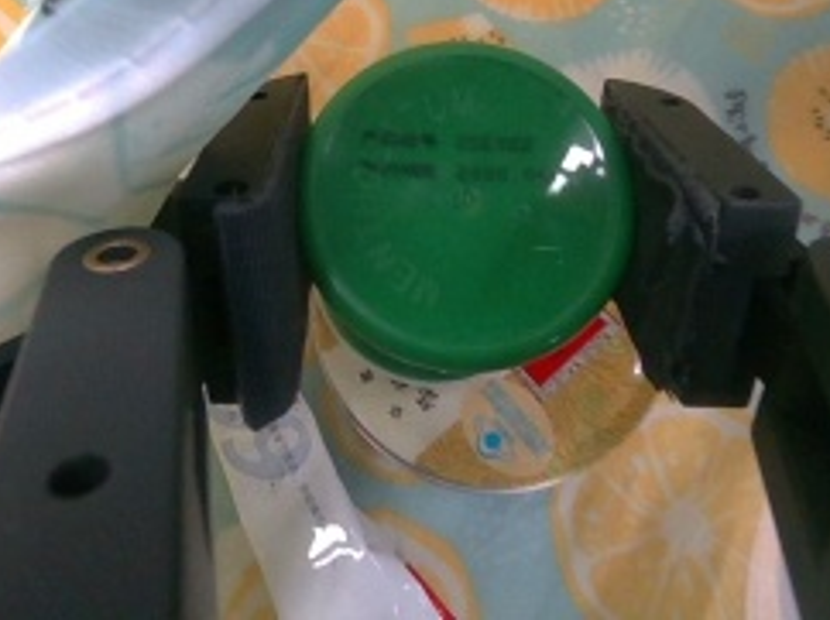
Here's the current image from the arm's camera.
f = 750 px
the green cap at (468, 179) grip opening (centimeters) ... 3.5
